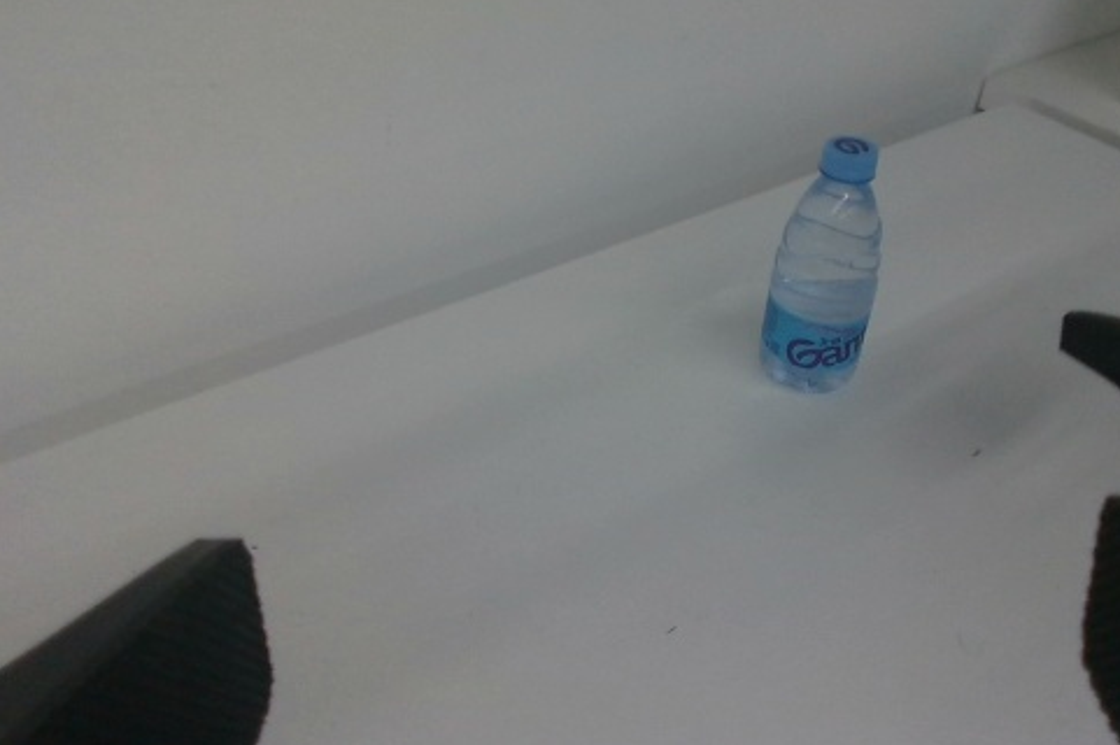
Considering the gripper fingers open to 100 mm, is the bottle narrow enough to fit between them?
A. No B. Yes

B

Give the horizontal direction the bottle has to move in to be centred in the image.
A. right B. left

B

